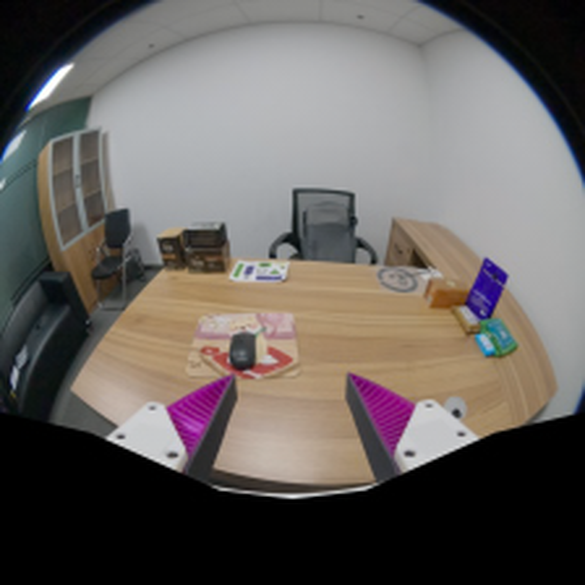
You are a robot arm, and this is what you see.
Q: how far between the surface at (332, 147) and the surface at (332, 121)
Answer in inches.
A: 9.0 inches.
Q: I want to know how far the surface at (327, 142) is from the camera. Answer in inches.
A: 58.4 inches.
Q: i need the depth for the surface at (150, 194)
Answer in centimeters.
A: 178.3 centimeters.
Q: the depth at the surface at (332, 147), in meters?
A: 1.507 meters.
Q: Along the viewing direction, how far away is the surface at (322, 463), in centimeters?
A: 30.5 centimeters.
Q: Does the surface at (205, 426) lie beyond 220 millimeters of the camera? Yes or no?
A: No.
